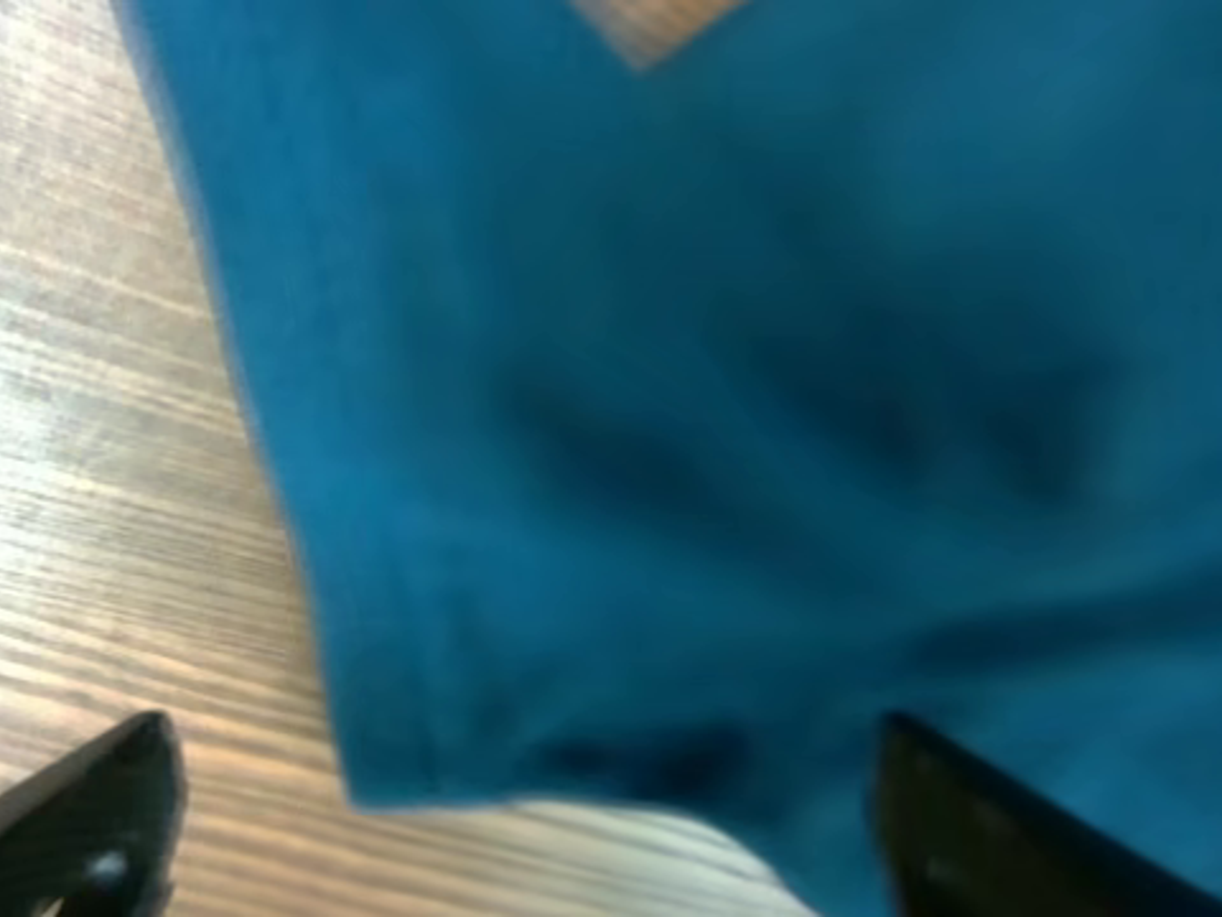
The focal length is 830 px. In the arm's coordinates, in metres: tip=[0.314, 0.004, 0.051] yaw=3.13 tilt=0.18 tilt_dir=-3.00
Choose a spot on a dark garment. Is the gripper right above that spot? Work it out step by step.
Dark garment: at (787, 357)
Going straight down, the gripper lands at: (461, 487)
Offset right in the image ≈ 0.064 m
Offset up in the image ≈ 0.023 m
Image right, in the arm's axes = (cos(yaw), sin(yaw)) = (cos(3.13), sin(3.13)) = (-1.000, 0.012)
Image up, in the arm's axes = (-sin(yaw), cos(yaw)) = (-0.012, -1.000)
Move = offset right × image right + offset up × image up = 0.064 × (-1.000, 0.012) + 0.023 × (-0.012, -1.000) = (-0.064, -0.022) m
Goal = tip + move = (0.314, 0.004) + (-0.064, -0.022) = (0.250, -0.018) m
Length of the move = √((-0.064)² + (-0.022)²) = 0.068 m
Lined up (within 0.02 m)? 0.068 ≥ 0.02, so no
